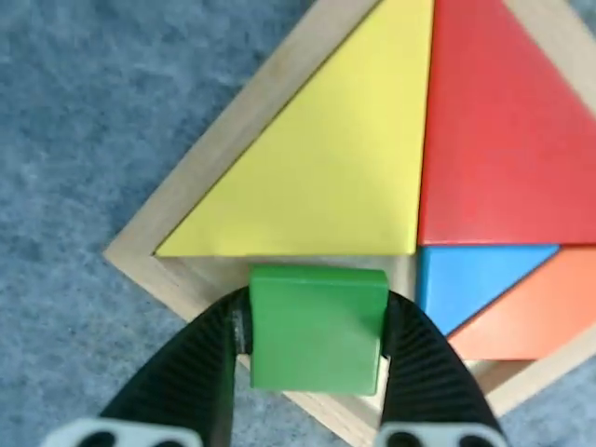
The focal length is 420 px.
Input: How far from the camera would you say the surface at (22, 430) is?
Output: 14.8 centimeters.
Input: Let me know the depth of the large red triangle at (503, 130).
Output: 9.8 centimeters.
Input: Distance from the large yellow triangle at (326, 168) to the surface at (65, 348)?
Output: 10.3 centimeters.
